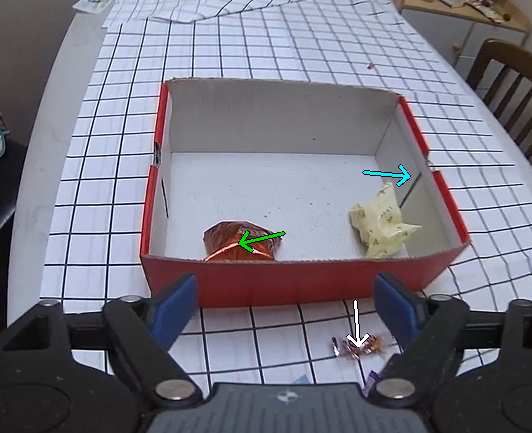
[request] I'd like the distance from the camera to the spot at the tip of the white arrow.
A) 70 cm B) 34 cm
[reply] B
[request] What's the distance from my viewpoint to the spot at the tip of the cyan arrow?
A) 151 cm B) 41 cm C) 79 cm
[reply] B
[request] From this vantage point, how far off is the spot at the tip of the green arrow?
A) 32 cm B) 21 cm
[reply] A
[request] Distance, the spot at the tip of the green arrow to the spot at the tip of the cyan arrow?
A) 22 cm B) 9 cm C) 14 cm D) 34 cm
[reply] A
